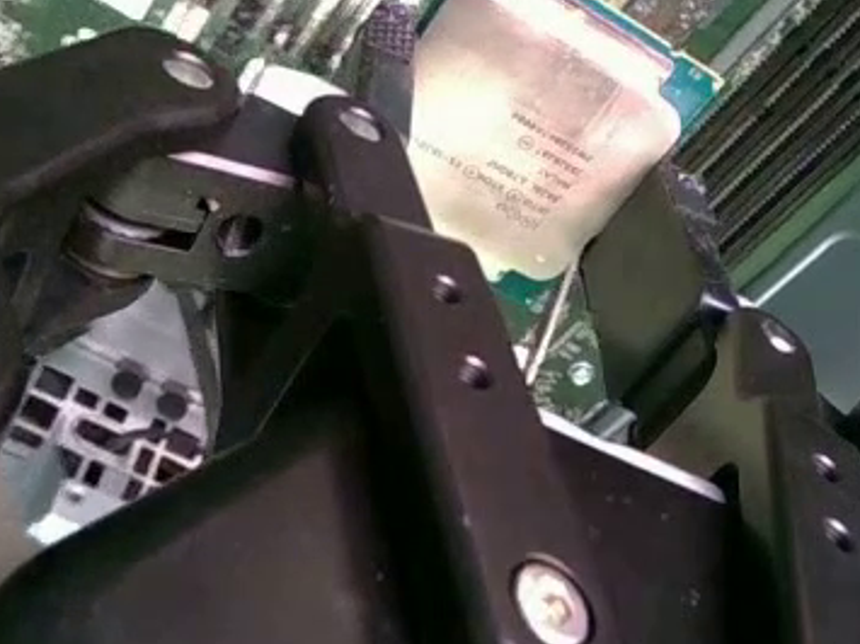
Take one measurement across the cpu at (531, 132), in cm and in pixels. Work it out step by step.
Real span: about 4.1 cm
Opposite edges: (414, 55), (626, 196)
Apparent span = sqrt((626 - 414)^2 + (196 - 55)^2) = 255 px
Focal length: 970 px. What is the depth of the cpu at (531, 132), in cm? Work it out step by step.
Depth = focal length * real span / apparent span = 970 * 4.1 / 255 = 15.6 cm
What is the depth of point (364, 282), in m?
0.085
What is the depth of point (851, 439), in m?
0.113
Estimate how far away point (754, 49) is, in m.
0.236
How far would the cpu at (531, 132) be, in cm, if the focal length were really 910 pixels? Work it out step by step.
Depth = focal length * real span / apparent span = 910 * 4.1 / 255 = 14.6 cm
